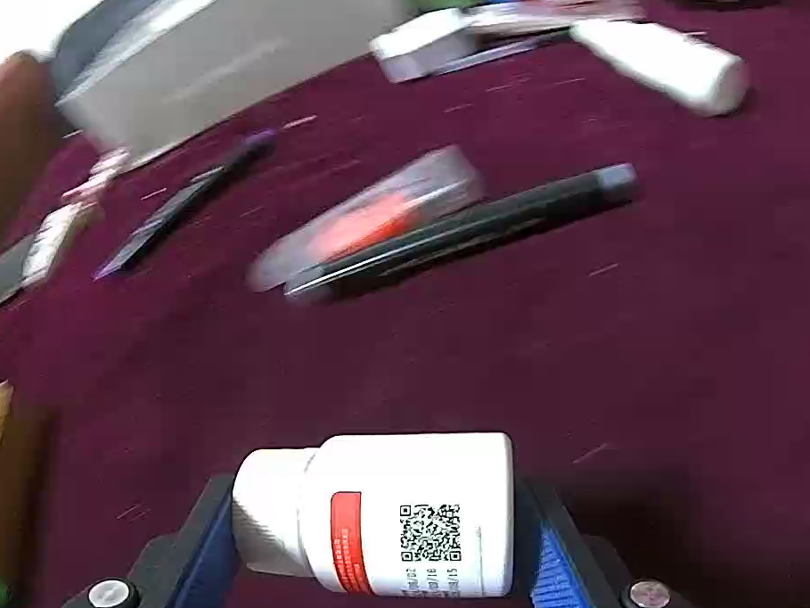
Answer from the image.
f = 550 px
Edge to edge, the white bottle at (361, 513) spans 3.1 cm.
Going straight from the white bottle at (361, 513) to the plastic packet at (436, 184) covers 17.9 cm.
